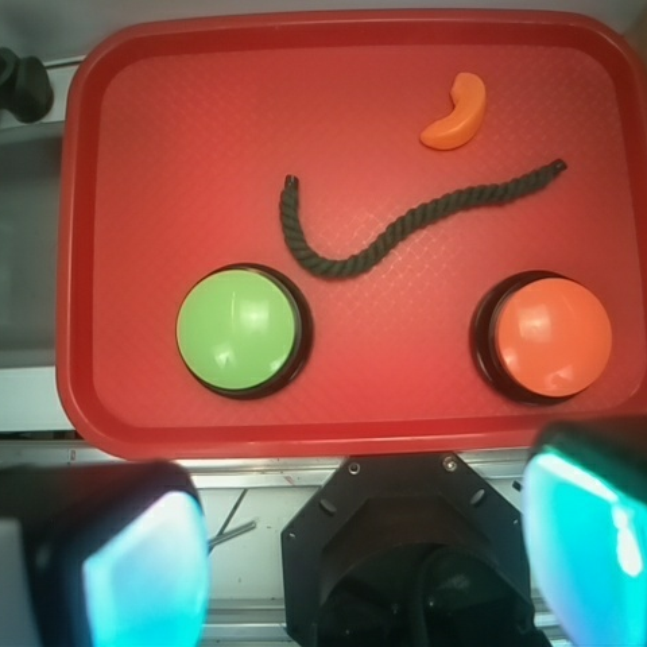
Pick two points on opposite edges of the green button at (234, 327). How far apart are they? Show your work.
Actual span ≈ 6.9 cm
Endpoints: (194, 287), (278, 371)
Span in the image = √((278 − 194)² + (371 − 287)²) = 119 px
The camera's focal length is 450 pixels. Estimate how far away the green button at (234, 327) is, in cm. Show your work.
Depth = focal length × actual span ÷ span in the image = 450 × 6.9 ÷ 119 = 26.1 cm
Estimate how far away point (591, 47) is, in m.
0.31
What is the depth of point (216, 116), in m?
0.31
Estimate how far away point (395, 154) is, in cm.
30.8
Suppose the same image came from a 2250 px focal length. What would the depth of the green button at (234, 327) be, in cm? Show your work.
Depth = focal length × actual span ÷ span in the image = 2250 × 6.9 ÷ 119 = 130.5 cm
